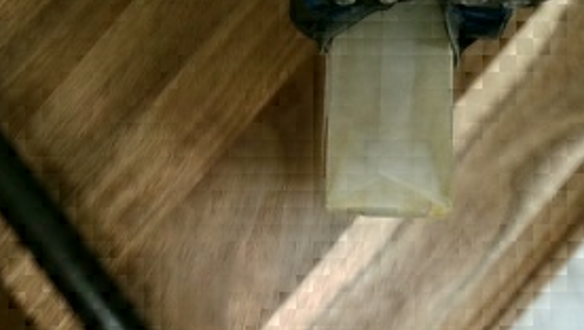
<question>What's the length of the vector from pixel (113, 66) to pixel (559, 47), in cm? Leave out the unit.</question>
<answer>22.8</answer>
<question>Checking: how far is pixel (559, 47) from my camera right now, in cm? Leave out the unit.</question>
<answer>33.8</answer>
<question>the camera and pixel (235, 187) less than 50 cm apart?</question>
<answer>Yes.</answer>
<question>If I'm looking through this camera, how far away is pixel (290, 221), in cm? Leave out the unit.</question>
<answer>33.4</answer>
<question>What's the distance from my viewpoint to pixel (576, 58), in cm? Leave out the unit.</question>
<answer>33.8</answer>
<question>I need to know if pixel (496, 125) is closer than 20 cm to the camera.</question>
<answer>No.</answer>
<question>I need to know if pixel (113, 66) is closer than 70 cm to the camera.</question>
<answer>Yes.</answer>
